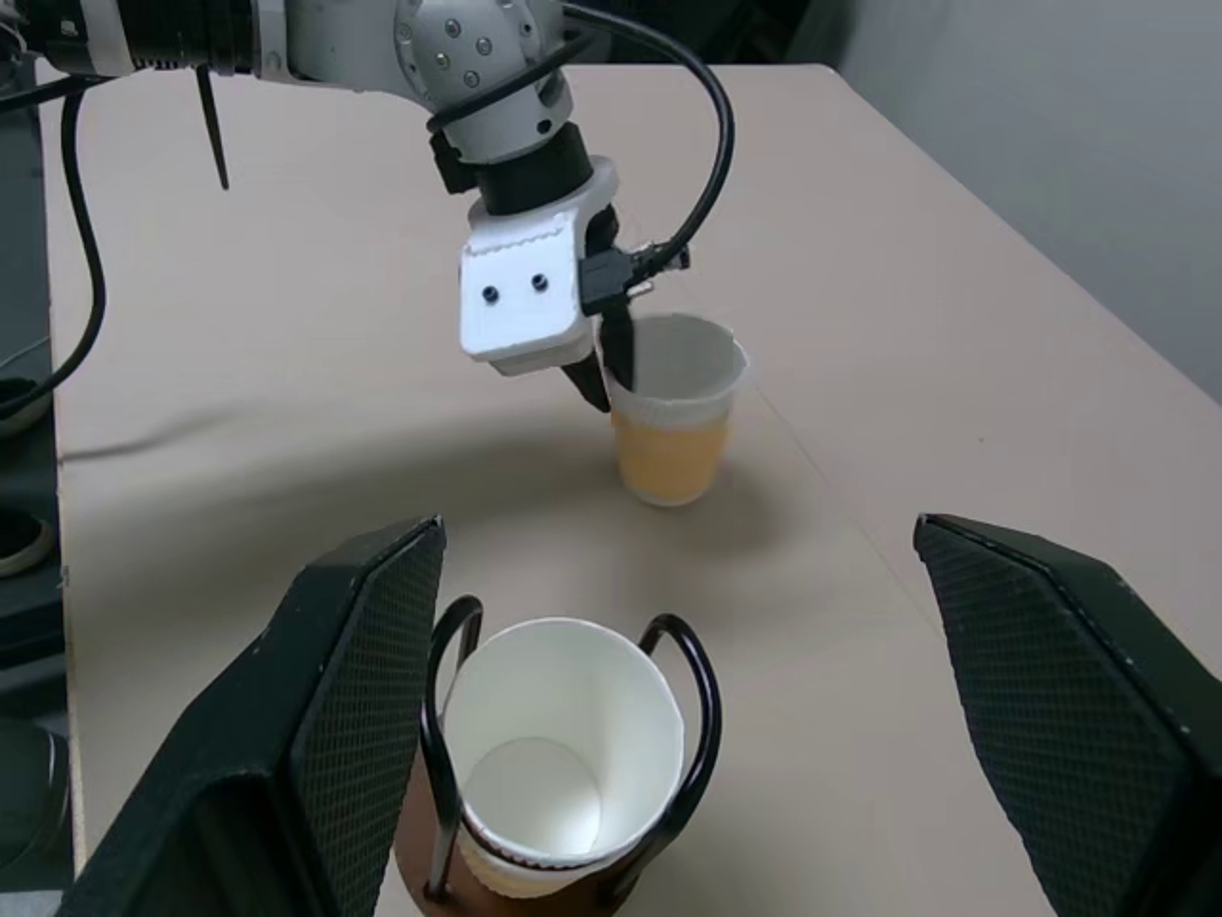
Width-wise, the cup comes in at 6.4 centimetres.
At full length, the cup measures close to 10.2 centimetres.
